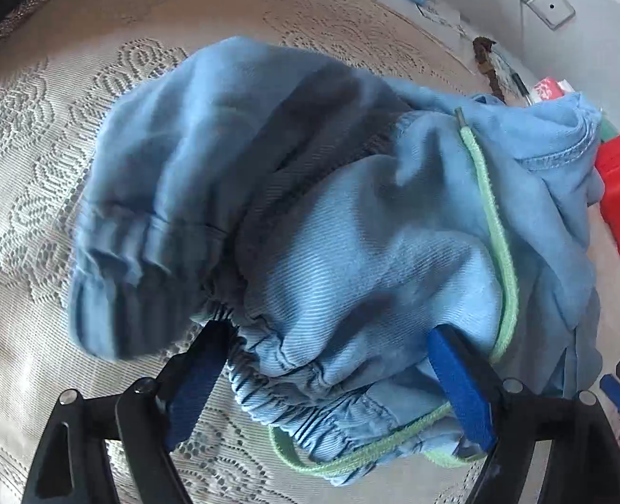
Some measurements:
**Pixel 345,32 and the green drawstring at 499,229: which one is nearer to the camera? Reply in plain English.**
Weighing pixel 345,32 against the green drawstring at 499,229 for camera distance, the nearer is the green drawstring at 499,229.

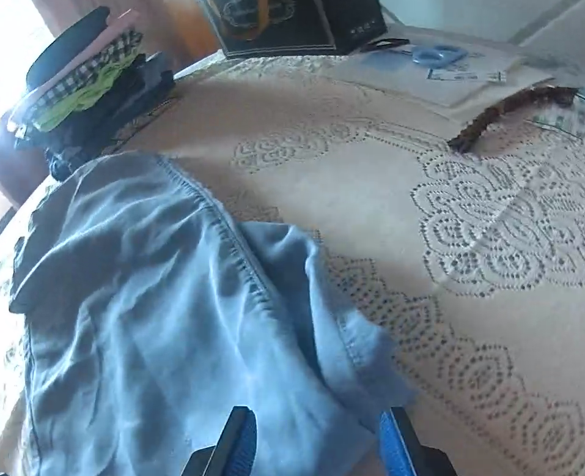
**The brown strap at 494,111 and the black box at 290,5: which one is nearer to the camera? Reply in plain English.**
Weighing the brown strap at 494,111 against the black box at 290,5 for camera distance, the nearer is the brown strap.

